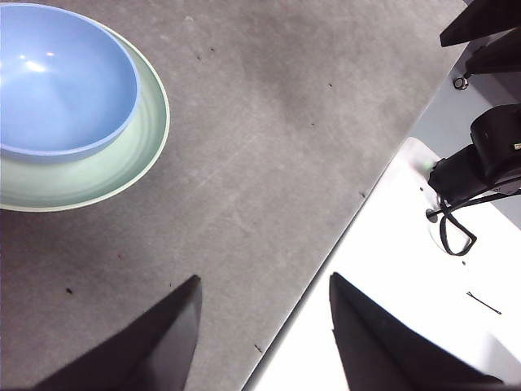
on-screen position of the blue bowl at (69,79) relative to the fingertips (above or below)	above
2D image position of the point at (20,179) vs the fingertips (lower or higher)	higher
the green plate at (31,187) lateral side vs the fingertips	left
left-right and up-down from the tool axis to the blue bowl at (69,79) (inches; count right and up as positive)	(-6.8, 2.1)
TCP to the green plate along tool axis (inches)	6.1
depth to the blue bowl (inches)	12.8
